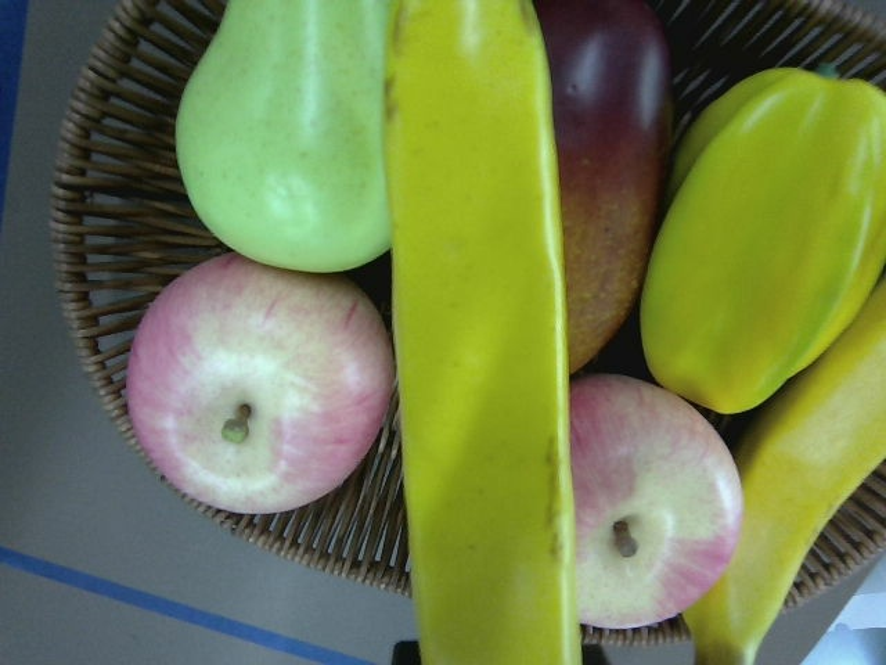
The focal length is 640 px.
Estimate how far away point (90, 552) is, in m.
0.310
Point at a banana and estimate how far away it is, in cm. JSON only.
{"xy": [813, 444], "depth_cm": 21.5}
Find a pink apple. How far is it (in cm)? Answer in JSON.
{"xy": [259, 384], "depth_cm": 19.0}
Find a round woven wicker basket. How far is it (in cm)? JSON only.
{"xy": [128, 232], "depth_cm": 22.8}
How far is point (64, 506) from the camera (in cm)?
30.2
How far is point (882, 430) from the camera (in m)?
0.207
